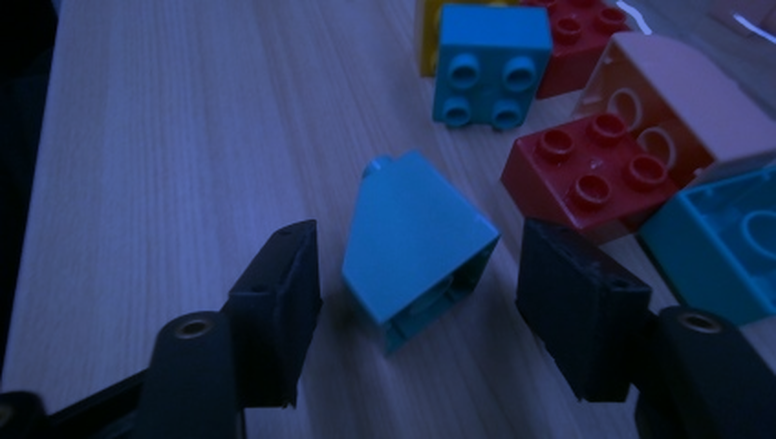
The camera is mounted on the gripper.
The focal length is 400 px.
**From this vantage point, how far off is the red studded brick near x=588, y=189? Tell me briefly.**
About 10.2 centimeters.

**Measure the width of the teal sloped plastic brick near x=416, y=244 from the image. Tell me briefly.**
About 3.1 centimeters across.

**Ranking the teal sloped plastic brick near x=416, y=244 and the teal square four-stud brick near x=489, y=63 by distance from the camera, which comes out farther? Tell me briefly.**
The teal square four-stud brick is further away.

